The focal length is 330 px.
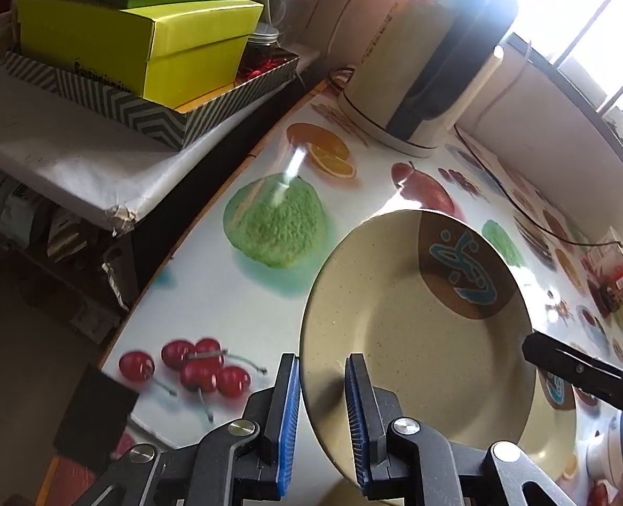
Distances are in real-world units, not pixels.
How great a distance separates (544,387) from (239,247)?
0.29m

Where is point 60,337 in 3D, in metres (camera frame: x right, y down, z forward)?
(-0.609, 0.187, 0.601)

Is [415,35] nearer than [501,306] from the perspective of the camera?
No

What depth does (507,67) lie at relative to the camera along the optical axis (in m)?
0.43

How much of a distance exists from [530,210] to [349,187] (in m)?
0.39

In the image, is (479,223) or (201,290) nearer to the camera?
(201,290)

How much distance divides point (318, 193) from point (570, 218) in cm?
65.7

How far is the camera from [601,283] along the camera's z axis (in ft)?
1.49

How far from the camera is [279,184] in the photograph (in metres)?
0.25

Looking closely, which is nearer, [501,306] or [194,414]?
[194,414]

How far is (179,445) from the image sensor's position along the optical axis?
128 millimetres

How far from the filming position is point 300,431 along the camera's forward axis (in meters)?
0.15

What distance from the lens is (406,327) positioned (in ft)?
0.50

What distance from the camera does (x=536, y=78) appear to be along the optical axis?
42.3cm

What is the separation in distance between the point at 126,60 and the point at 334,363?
0.841 ft

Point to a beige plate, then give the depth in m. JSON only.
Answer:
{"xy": [417, 329], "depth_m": 0.154}

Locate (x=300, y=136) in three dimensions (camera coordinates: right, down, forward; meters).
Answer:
(-0.011, -0.112, 0.301)

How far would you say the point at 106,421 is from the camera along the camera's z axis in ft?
0.39
